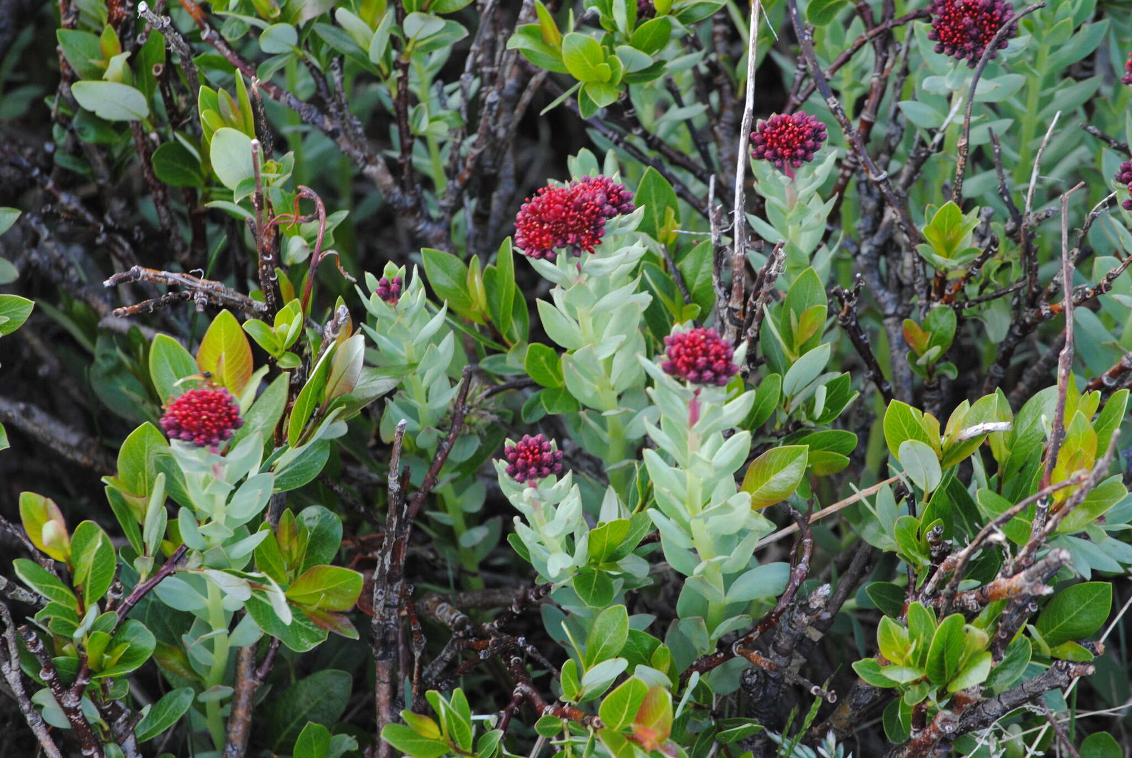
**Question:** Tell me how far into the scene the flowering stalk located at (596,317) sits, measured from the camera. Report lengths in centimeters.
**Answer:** 48.3cm.

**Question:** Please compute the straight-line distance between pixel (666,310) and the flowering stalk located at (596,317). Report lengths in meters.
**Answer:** They're about 0.050m apart.

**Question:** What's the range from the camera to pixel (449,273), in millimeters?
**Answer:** 534mm.

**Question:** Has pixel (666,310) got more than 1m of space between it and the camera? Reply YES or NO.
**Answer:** NO

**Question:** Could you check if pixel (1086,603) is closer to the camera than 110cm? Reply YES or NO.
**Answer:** YES

